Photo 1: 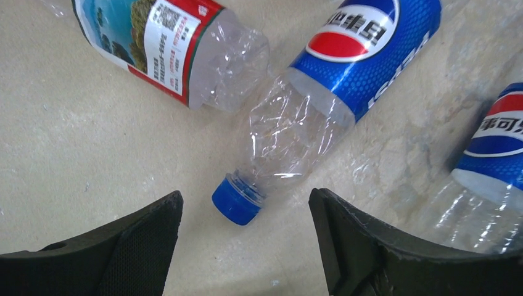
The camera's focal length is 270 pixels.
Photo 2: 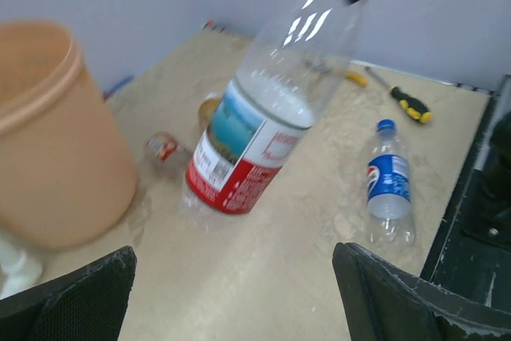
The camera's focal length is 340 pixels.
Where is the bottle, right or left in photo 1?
right
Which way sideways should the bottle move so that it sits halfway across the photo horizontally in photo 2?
left
